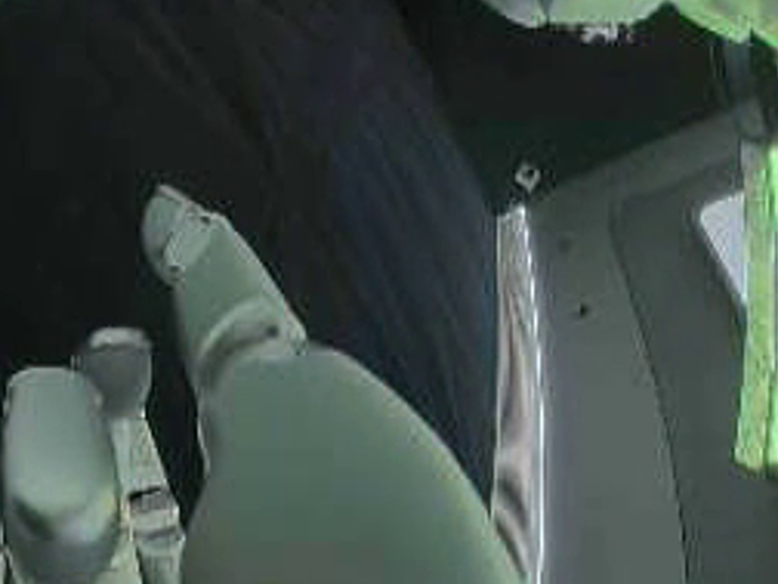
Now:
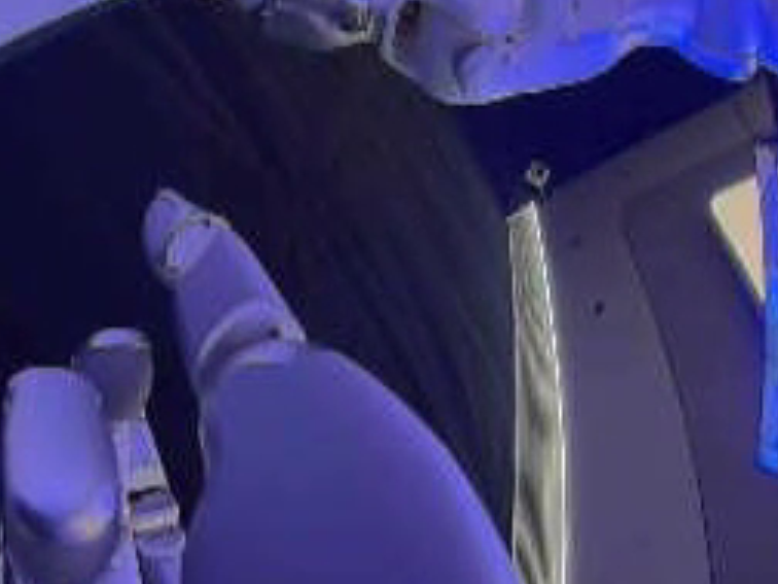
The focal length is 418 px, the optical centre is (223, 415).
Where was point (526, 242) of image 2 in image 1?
[514, 243]
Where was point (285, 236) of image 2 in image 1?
[267, 218]
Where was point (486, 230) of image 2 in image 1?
[475, 229]
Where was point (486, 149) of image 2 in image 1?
[477, 150]
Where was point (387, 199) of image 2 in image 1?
[373, 190]
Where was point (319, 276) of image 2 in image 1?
[300, 260]
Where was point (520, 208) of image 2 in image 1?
[509, 210]
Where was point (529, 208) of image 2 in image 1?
[518, 210]
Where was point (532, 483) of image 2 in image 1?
[515, 483]
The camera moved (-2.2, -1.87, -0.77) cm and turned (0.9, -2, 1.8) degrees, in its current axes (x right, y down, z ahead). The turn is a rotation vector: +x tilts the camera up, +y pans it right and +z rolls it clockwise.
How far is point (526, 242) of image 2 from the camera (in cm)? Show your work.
Same point in image 1: (514, 243)
Lens distortion: too large to triangulate
Estimated depth ≈ 215.8 cm
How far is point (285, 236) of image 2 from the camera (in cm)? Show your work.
Same point in image 1: (267, 218)
Lens distortion: too large to triangulate
Estimated depth ≈ 90.9 cm
